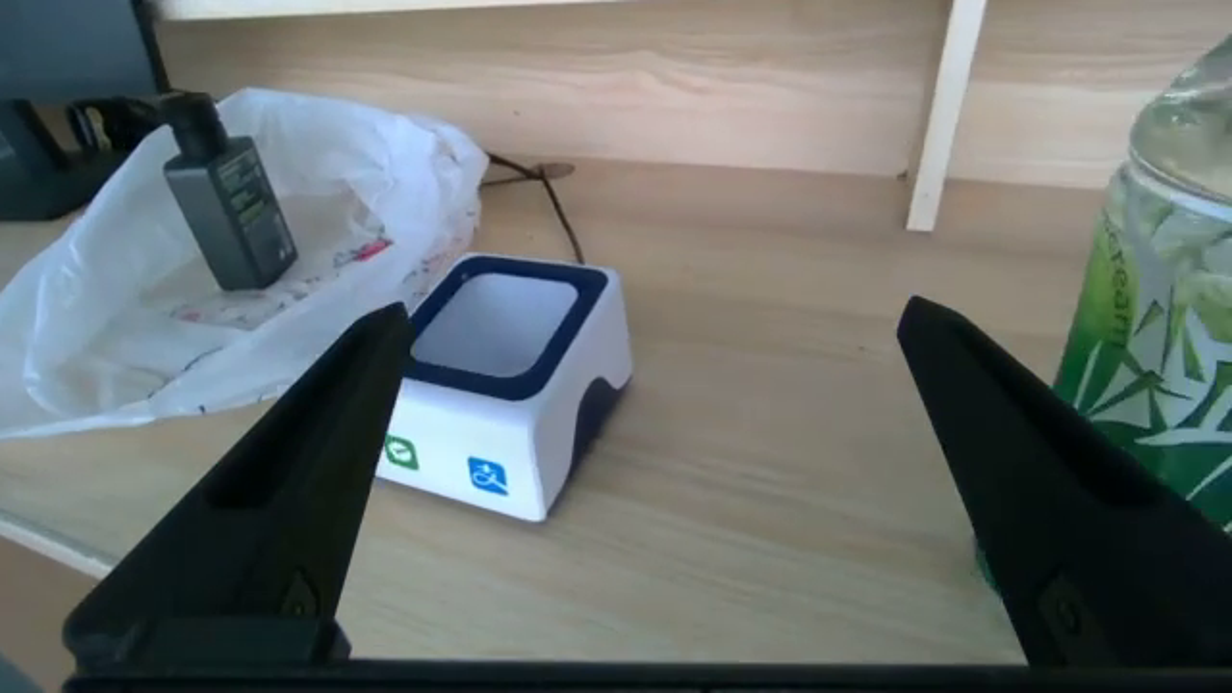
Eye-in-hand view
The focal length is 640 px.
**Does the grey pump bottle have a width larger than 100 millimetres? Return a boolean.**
False

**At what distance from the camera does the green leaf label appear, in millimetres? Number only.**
149

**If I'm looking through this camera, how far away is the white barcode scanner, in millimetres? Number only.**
267

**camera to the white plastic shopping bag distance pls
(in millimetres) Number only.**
428

